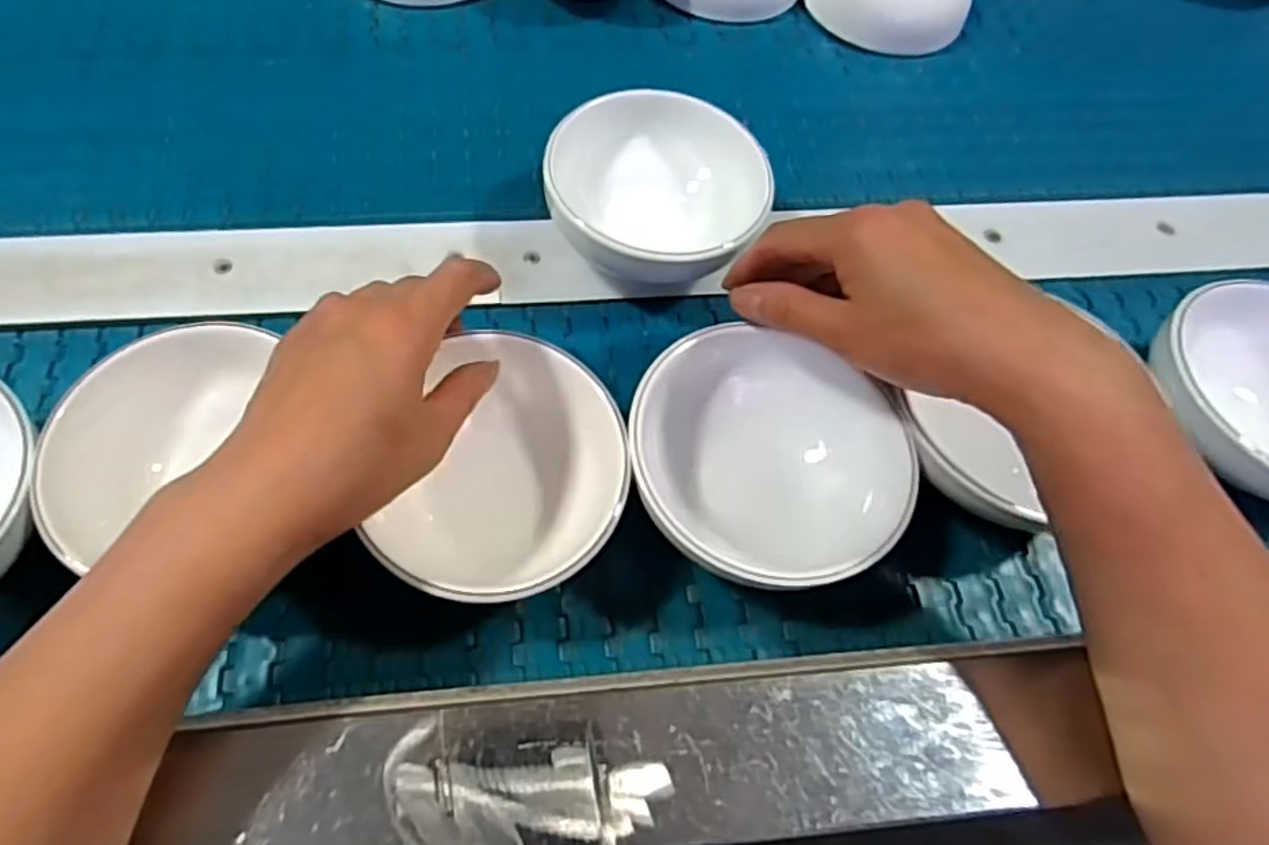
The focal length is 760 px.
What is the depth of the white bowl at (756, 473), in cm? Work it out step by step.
Opposite edges: (630, 457), (917, 457)
Physical size ≈ 12.7 cm
Apparent size = 917 - 630 = 287 px
Distance = focal length × physical size / apparent size = 760 × 12.7 / 287 = 33.6 cm
